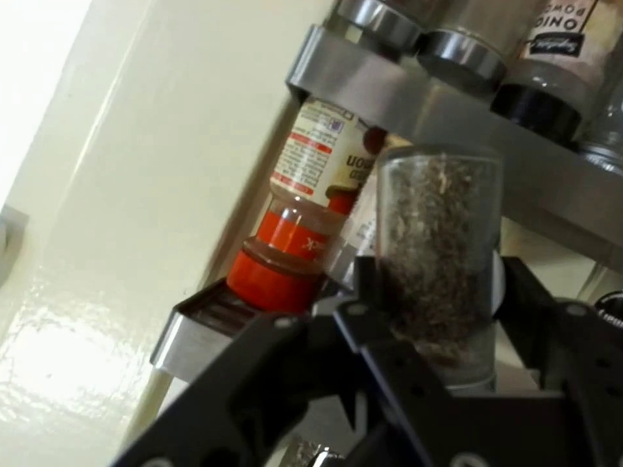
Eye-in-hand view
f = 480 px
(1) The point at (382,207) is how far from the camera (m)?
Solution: 0.158 meters
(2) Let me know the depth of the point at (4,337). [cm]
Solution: 27.8 centimeters
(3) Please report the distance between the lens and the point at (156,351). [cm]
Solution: 19.9 centimeters
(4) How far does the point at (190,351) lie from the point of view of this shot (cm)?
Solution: 19.7 centimeters
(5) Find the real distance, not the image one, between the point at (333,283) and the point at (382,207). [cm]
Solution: 6.4 centimeters
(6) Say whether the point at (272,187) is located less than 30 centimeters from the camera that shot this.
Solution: yep
